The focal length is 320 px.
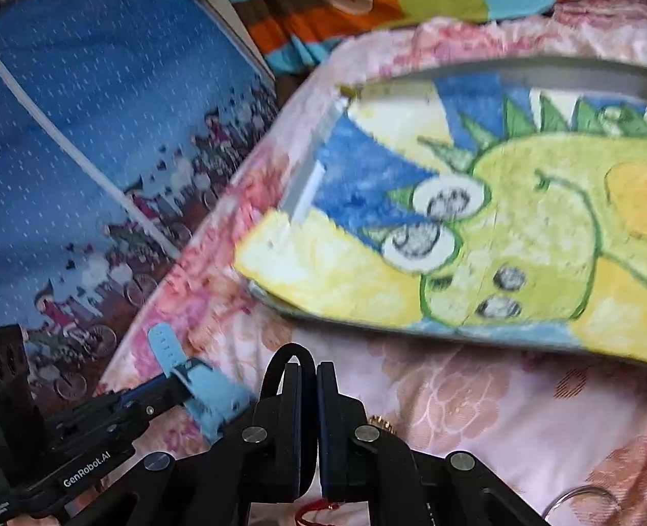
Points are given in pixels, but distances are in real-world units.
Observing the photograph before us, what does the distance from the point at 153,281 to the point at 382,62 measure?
0.772 metres

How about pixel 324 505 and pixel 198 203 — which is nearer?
pixel 324 505

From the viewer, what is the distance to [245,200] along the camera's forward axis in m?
0.376

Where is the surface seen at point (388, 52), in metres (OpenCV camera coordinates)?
(0.102, -0.317, 0.388)

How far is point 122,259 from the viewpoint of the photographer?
71.5cm

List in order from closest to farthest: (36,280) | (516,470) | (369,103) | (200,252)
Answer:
1. (516,470)
2. (369,103)
3. (200,252)
4. (36,280)

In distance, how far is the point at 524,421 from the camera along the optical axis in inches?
4.42

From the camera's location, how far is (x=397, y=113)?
279mm

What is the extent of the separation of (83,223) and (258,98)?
0.790m

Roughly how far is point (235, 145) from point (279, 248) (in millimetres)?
888

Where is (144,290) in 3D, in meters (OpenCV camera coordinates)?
(-0.496, 0.067, 0.768)

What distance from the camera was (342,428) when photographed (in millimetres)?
78

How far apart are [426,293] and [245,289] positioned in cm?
16.3

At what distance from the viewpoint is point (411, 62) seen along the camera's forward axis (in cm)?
32.9

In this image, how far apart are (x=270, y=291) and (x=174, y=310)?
0.191 metres

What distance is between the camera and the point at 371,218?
230 millimetres

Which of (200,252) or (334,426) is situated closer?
(334,426)

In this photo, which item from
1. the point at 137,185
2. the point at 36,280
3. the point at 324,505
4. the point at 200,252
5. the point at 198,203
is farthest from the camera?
the point at 198,203

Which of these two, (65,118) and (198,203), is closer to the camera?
(65,118)

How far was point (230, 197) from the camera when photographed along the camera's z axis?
45.9 centimetres

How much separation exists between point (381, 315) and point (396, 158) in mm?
142

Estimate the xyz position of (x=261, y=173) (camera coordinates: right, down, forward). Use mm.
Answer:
(-81, -121, 402)

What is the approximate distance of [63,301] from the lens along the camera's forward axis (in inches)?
23.15
